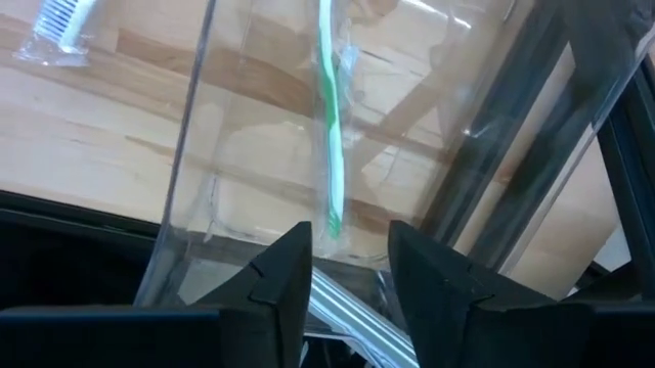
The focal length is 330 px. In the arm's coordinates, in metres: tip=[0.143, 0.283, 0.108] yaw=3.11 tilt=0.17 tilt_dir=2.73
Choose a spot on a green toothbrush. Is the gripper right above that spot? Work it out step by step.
Green toothbrush: pixel (334, 143)
Where the gripper would land: (314, 138)
Offset right in the picture: about 0.012 m
Offset up in the picture: about -0.003 m
Picture right, in the arm's axes = (cos(yaw), sin(yaw)) = (cos(3.11), sin(3.11)) = (-1.000, 0.032)
Picture up, in the arm's axes = (-sin(yaw), cos(yaw)) = (-0.032, -1.000)
Move = offset right * picture right + offset up * picture up = 0.012 * (-1.000, 0.032) + (-0.003) * (-0.032, -1.000) = (-0.012, 0.003) m
Goal = tip + move = (0.143, 0.283) + (-0.012, 0.003) = (0.131, 0.286) m
Distance to move = sqrt((-0.012)^2 + 0.003^2) = 0.012 m
Lined up (within 0.02 m)? 0.012 < 0.02, so yes
